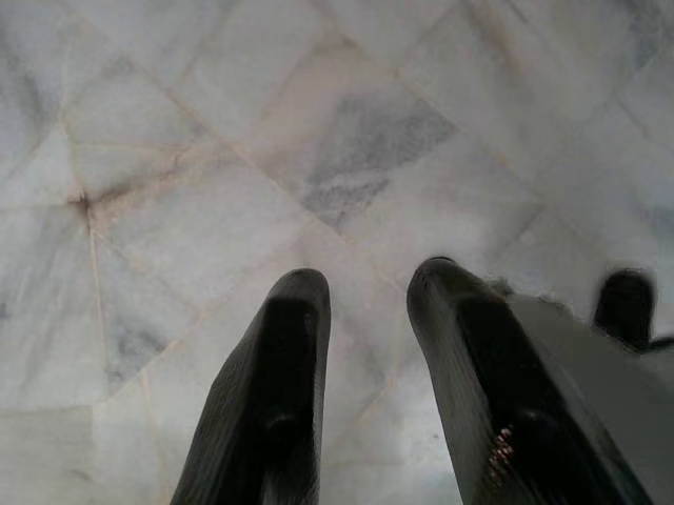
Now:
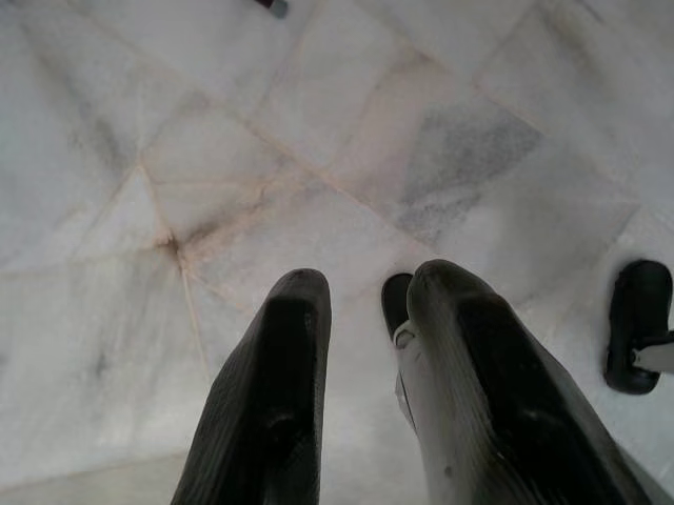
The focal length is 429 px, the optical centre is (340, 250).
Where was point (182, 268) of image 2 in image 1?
[90, 227]
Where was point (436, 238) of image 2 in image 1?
[339, 219]
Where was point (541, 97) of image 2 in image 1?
[459, 90]
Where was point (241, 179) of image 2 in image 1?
[157, 145]
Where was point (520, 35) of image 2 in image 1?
[444, 28]
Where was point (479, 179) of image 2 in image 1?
[388, 165]
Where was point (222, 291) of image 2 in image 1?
[127, 253]
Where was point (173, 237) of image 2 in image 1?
[85, 195]
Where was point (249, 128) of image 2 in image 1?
[169, 96]
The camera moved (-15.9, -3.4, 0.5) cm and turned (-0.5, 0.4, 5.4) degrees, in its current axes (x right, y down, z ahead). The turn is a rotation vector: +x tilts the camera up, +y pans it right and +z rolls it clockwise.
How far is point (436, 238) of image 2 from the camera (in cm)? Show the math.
Match in image 1: (339, 219)
Lens distortion: small
With the camera's turn undone = (339, 219) rotated by (0.5, -0.4, -5.4) degrees = (333, 216)
Parallax in x = 333 - 436 = -103 px
Pixels from centre = 333 - 340 = -7 px
Depth = (focal length · move right - pixels from centre · move ahead) / parallax = (429 · (-15.9) - (-7) · 0.5) / (-103) = (-6821.1 - (-3.5)) / (-103) = -6817.6 / (-103) = 66.2 cm
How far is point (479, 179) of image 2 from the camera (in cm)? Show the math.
Match in image 1: (388, 165)
Lens distortion: small
With the camera's turn undone = (388, 165) rotated by (0.5, -0.4, -5.4) degrees = (377, 157)
Parallax in x = 377 - 479 = -102 px
Pixels from centre = 377 - 340 = 37 px
Depth = (focal length · move right - pixels from centre · move ahead) / parallax = (429 · (-15.9) - 37 · 0.5) / (-102) = (-6821.1 - 18.5) / (-102) = -6839.6 / (-102) = 67.1 cm
